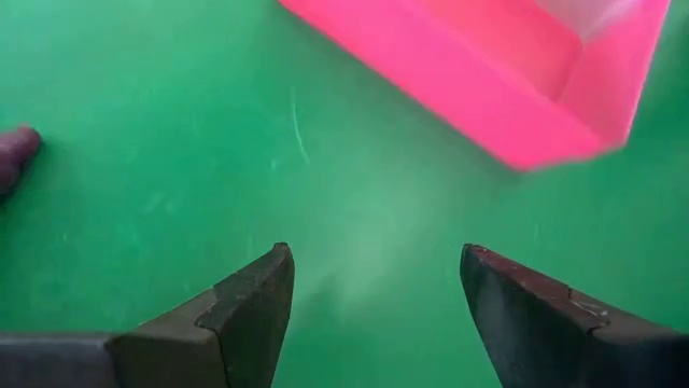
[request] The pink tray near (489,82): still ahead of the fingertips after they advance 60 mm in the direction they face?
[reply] Yes.
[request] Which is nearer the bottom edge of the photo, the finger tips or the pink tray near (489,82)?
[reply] The finger tips are nearer the bottom of the photo than the pink tray near (489,82).
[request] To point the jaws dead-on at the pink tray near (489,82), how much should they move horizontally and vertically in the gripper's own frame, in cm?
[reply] Go 7.2 cm right and 5.0 cm up.
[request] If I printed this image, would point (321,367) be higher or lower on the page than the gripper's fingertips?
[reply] In the image, point (321,367) appears lower than the gripper's fingertips.
